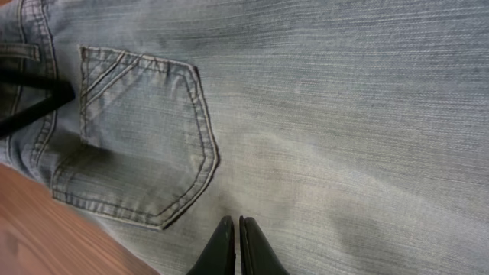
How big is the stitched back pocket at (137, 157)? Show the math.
Actual size ≈ 10.9 cm
Edges: (123, 221), (159, 58)
Size in the image = √((159 − 123)² + (221 − 58)²) = 167 px
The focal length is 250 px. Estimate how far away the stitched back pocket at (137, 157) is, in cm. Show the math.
Depth = focal length × actual size / size in the image = 250 × 10.9 / 167 = 16.3 cm
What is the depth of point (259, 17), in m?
0.128
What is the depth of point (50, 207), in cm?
30.6
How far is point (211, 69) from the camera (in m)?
0.146
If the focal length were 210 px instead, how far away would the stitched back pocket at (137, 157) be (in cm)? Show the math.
Depth = focal length × actual size / size in the image = 210 × 10.9 / 167 = 13.7 cm
